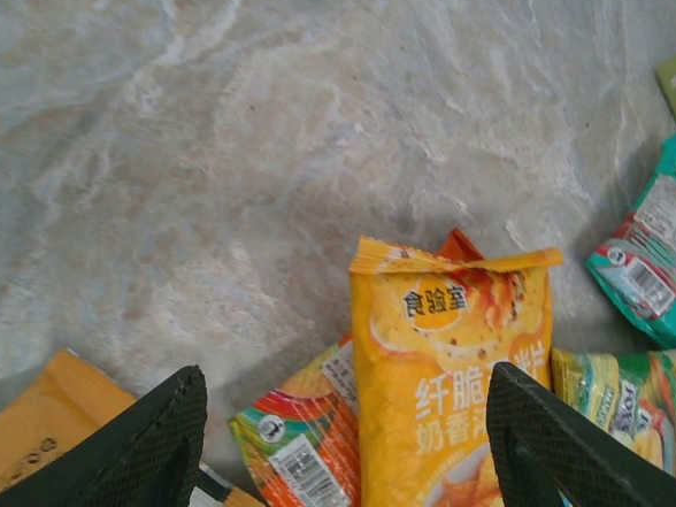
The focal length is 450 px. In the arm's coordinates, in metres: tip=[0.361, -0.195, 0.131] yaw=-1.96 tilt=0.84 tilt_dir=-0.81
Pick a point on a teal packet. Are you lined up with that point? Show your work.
Teal packet: at (653, 266)
Where the gripper would land if lowered vertically: (233, 371)
Error right in the picture: about 0.262 m
Error up in the picture: about 0.062 m
Picture right, in the arm's axes = (cos(yaw), sin(yaw)) = (cos(-1.96), sin(-1.96)) = (-0.379, -0.925)
Picture up, in the arm's axes = (-sin(yaw), cos(yaw)) = (0.925, -0.379)
Move = error right * picture right + error up * picture up = 0.262 * (-0.379, -0.925) + 0.062 * (0.925, -0.379) = (-0.042, -0.266) m
Goal = tip + move = (0.361, -0.195) + (-0.042, -0.266) = (0.319, -0.461) m
Distance to move = sqrt((-0.042)^2 + (-0.266)^2) = 0.269 m
Lined up (within 0.02 m)? 0.269 >= 0.02, so no
